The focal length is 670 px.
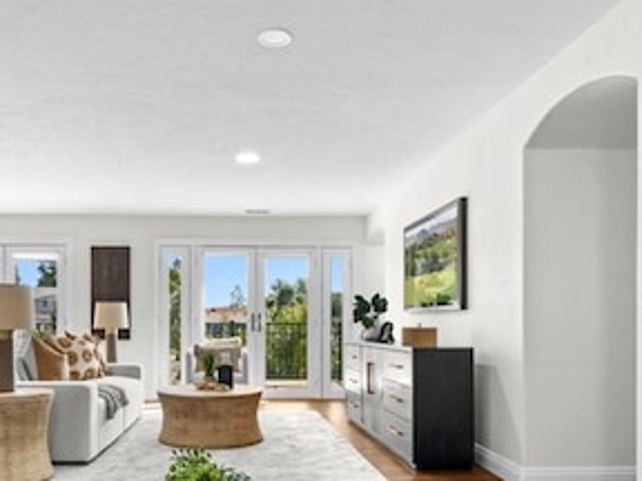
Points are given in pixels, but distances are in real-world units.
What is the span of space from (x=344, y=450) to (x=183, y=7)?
319 centimetres

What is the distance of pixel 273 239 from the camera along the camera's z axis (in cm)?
854

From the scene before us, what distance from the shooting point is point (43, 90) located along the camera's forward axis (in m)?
3.95

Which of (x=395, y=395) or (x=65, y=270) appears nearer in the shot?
(x=395, y=395)

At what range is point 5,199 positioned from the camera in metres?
7.10

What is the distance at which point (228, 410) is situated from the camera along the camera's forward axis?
491 centimetres

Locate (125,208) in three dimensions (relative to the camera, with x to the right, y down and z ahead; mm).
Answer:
(-2291, -359, 7771)

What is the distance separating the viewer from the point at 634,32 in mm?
3041

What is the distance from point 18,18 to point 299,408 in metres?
5.39

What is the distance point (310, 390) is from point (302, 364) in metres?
0.36

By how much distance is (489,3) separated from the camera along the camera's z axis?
308cm

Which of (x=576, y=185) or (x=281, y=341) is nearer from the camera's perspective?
(x=576, y=185)

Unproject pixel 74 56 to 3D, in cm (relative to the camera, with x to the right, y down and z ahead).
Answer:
(-128, -93, 349)

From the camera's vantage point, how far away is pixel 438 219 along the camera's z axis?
5.45m

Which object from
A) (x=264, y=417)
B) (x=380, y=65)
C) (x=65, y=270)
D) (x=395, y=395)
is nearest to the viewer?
(x=380, y=65)

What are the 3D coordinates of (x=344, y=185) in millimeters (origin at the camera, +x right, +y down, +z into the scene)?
(204, -507, 6752)

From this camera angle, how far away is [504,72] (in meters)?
3.87

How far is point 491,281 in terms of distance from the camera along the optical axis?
14.4ft

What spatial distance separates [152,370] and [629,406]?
5830 millimetres

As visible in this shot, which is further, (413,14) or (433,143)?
(433,143)

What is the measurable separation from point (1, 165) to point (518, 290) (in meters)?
4.33

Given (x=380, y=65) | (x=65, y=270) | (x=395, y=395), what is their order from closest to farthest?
1. (x=380, y=65)
2. (x=395, y=395)
3. (x=65, y=270)

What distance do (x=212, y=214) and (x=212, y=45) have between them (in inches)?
197
